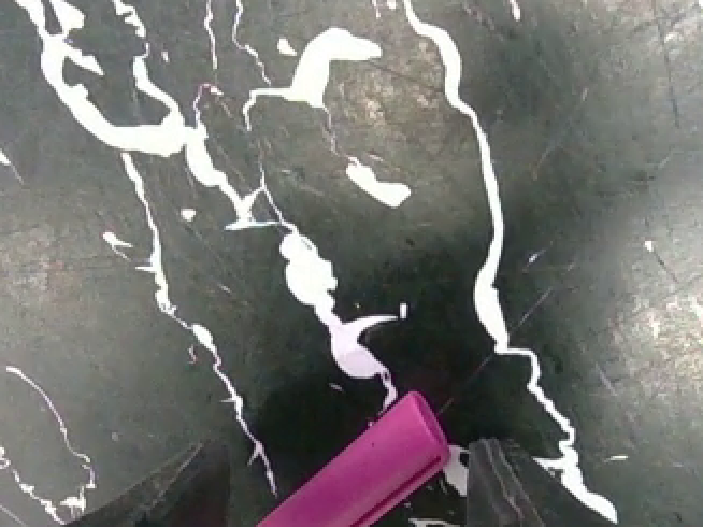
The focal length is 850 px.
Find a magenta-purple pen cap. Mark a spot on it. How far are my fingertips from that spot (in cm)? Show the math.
Where the fingertips would meet: at (346, 456), depth ≈ 14.9 cm
Magenta-purple pen cap: at (398, 454), depth ≈ 14.4 cm
Forward = object depth - fingertip depth = 14.4 - 14.9 = -0.5 cm
Right of the fingertips ≈ 0.9 cm
Down from the fingertips ≈ -0.1 cm
Distance = sqrt(forward^2 + right^2 + down^2) = sqrt((-0.5)^2 + 0.9^2 + (-0.1)^2) = 1.0 cm
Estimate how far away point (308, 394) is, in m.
0.153
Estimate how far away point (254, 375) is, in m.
0.153
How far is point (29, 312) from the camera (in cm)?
15.6
